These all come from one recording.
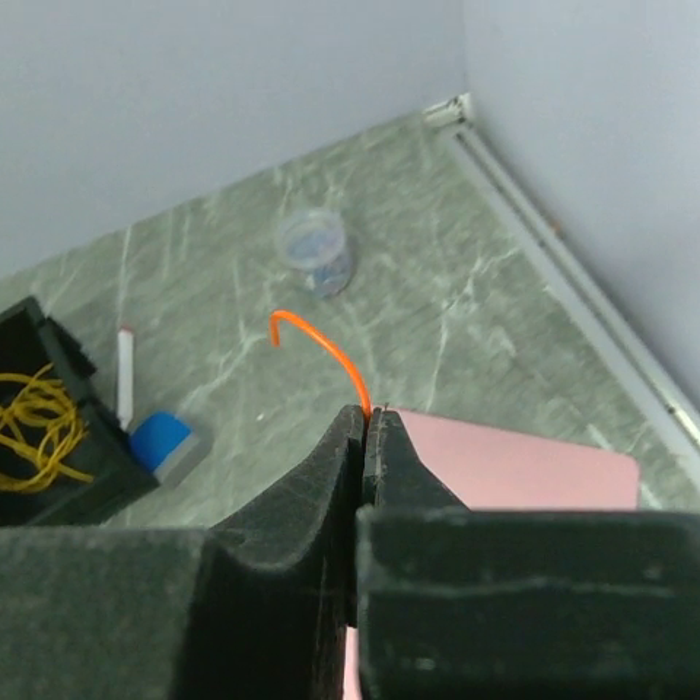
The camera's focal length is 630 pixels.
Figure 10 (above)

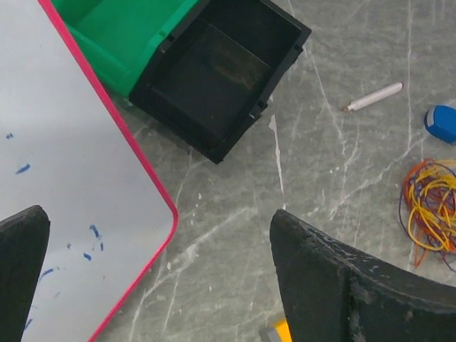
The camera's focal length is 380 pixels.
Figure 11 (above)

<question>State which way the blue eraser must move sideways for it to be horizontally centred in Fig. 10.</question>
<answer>right</answer>
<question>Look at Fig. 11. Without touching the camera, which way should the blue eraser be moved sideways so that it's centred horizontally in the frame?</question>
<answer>left</answer>
